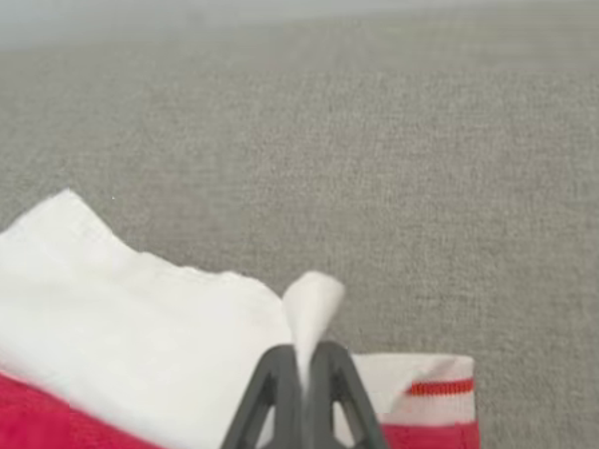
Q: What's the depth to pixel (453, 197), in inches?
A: The depth of pixel (453, 197) is 9.2 inches.
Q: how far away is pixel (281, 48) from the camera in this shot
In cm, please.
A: Pixel (281, 48) lies at roughly 33.6 centimetres from the camera.
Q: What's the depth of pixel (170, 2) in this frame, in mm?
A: Looking through the camera, pixel (170, 2) is about 546 millimetres away.
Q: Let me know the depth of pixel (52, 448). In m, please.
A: The camera sees pixel (52, 448) at a depth of 0.196 metres.
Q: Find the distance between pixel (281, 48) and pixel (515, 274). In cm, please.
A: Straight-line distance, pixel (281, 48) to pixel (515, 274): 18.0 centimetres.
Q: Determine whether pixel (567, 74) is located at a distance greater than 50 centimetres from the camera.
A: No.
